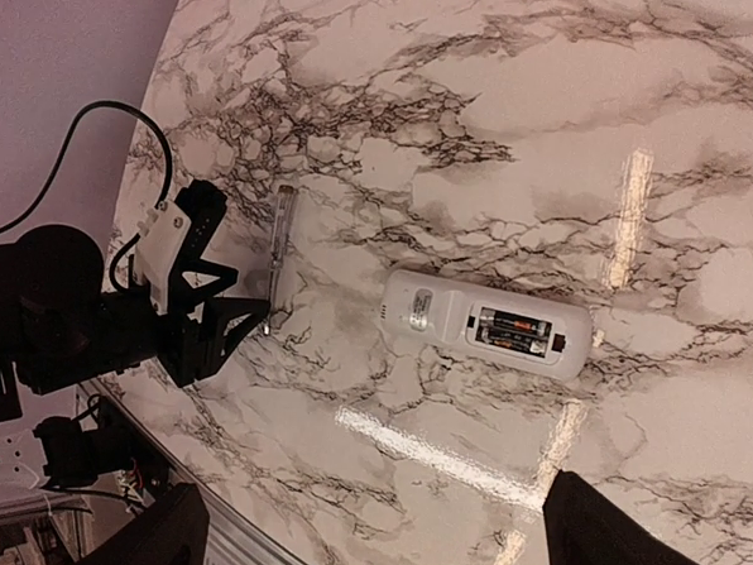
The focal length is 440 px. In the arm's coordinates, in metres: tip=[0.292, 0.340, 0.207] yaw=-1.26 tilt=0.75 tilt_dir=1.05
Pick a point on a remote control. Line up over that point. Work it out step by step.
Remote control: pixel (485, 326)
Going straight down, the gripper lands at: (535, 384)
Error right in the image ≈ -0.029 m
Error up in the image ≈ 0.039 m
Image right, in the arm's axes = (cos(yaw), sin(yaw)) = (cos(-1.26), sin(-1.26)) = (0.306, -0.952)
Image up, in the arm's axes = (-sin(yaw), cos(yaw)) = (0.952, 0.306)
Move = error right × image right + error up × image up = -0.029 × (0.306, -0.952) + 0.039 × (0.952, 0.306) = (0.028, 0.040) m
Goal = tip + move = (0.292, 0.340) + (0.028, 0.040) = (0.320, 0.380) m
Length of the move = √(0.028² + 0.040²) = 0.049 m
Lined up to begin with (within 0.02 m)? 0.049 ≥ 0.02, so no
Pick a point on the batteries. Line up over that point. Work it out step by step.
Batteries: pixel (514, 331)
Going straight down, the gripper lands at: (535, 384)
Error right in the image ≈ -0.010 m
Error up in the image ≈ 0.036 m
Image right, in the arm's axes = (cos(yaw), sin(yaw)) = (cos(-1.26), sin(-1.26)) = (0.306, -0.952)
Image up, in the arm's axes = (-sin(yaw), cos(yaw)) = (0.952, 0.306)
Move = error right × image right + error up × image up = -0.010 × (0.306, -0.952) + 0.036 × (0.952, 0.306) = (0.031, 0.021) m
Goal = tip + move = (0.292, 0.340) + (0.031, 0.021) = (0.323, 0.361) m
Length of the move = √(0.031² + 0.021²) = 0.037 m
Lined up to begin with (within 0.02 m)? 0.037 ≥ 0.02, so no
